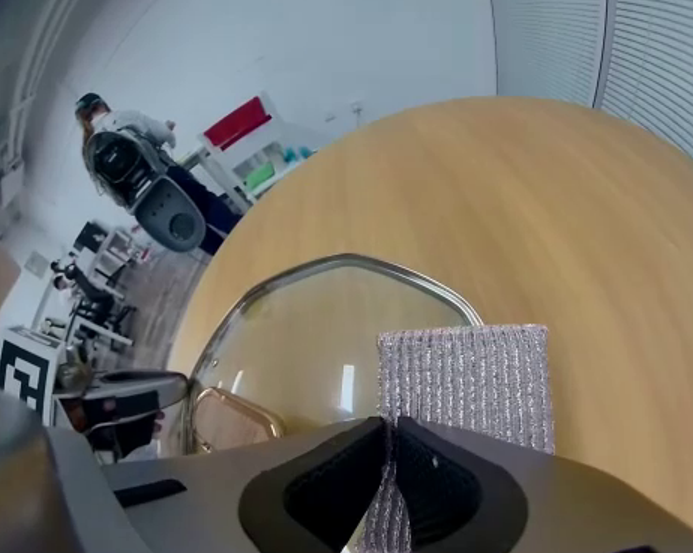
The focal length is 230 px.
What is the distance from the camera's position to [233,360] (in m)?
0.215

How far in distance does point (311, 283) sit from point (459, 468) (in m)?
0.193

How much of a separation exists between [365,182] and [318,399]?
26.1cm

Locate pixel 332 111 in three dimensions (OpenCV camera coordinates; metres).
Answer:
(-0.171, -1.460, 1.856)

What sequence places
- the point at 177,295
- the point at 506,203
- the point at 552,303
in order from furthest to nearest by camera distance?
the point at 177,295, the point at 506,203, the point at 552,303

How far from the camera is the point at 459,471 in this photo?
0.160 feet

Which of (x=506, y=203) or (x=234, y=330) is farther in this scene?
(x=234, y=330)

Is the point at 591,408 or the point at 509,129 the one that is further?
the point at 509,129

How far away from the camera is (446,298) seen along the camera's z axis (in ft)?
0.503

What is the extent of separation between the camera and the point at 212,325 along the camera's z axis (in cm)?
26.3

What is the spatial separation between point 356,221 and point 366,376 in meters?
0.169

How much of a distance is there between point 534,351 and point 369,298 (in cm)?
12.5

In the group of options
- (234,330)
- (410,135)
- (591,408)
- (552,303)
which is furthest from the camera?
(410,135)

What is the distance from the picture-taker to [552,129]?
0.758 ft

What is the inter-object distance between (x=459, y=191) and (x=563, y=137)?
21.5 cm

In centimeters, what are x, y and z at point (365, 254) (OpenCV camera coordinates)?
(1.8, -2.2, 21.8)

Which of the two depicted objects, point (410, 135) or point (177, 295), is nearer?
point (410, 135)

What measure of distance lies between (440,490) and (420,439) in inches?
0.82

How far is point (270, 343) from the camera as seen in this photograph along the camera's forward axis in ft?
0.671

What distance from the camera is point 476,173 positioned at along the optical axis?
0.227 metres

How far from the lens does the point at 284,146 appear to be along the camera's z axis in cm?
120.9

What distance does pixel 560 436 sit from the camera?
7.4 centimetres

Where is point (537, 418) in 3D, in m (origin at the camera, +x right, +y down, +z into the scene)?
(0.095, 0.071, 0.075)
